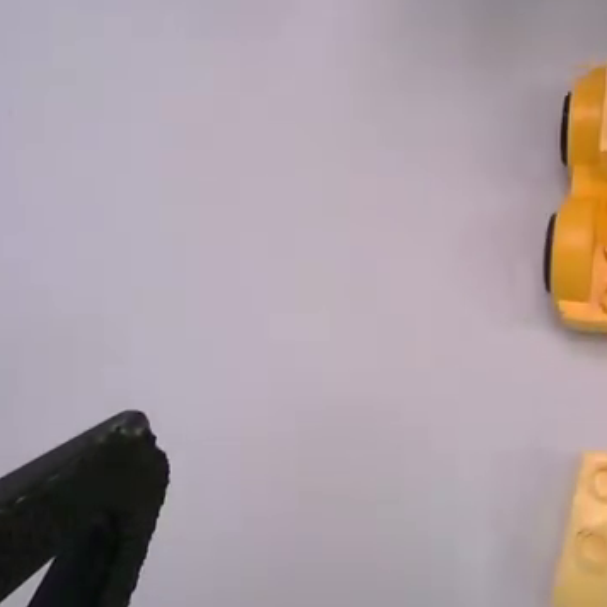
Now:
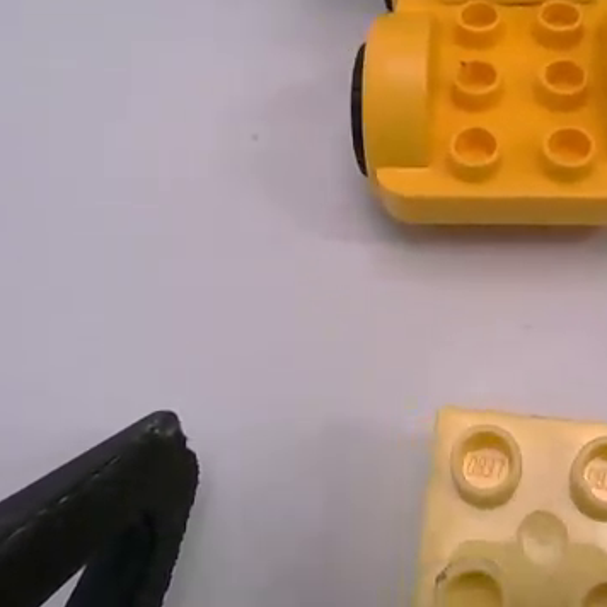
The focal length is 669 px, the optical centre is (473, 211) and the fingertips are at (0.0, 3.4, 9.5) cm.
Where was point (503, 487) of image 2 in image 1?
out of view
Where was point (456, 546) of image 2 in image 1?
[588, 519]
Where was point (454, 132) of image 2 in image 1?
[604, 282]
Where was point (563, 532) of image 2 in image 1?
out of view
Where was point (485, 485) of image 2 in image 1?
[604, 491]
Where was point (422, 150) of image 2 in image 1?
[584, 292]
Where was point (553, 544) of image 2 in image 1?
out of view
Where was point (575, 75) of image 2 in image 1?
out of view
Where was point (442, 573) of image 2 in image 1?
[580, 531]
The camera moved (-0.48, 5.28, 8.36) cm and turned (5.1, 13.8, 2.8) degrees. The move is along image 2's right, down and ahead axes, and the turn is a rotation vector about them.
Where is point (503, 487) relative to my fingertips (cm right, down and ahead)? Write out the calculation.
In image 1: out of view, so can't triangulate
Estimated depth ≈ 8.7 cm
Right of the camera = (x − centre x) × depth / focal length = (503 − 473) × 8.7 / 669 = 0.4 cm
Down from the camera = (y − centre y) × depth / focal length = (487 − 211) × 8.7 / 669 = 3.6 cm
Offset = (right, down, depth) − fingertips = (0.4, 3.6, 8.7) − (0.0, 3.4, 9.5) = (0.4, 0.2, -0.8) cm
Is that point where the fingertips would close? yes
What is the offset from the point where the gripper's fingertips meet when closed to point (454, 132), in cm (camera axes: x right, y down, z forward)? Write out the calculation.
In image 1: (604, 282)
Lens distortion: small
Corrected for the turn = (604, 282) rotated by (-5.1, -13.8, -2.8) degrees = (447, 339)
Disparity in y = 339 − 132 = 207 px
Pixels from centre = 339 − 211 = 128 px
Depth = (focal length × move down − pixels from centre × move ahead) / disparity = (669 × 5.28 − 128 × 8.36) / 207 = (3532.32 − 1070.08) / 207 = 2462.24 / 207 = 11.9 cm
Right of the camera = (x − centre x) × depth / focal length = (454 − 473) × 11.9 / 669 = -0.3 cm
Down from the camera = (y − centre y) × depth / focal length = (132 − 211) × 11.9 / 669 = -1.4 cm
Offset = (right, down, depth) − fingertips = (-0.3, -1.4, 11.9) − (0.0, 3.4, 9.5) = (-0.3, -4.8, 2.4) cm
Is that point where the fingertips would close? no
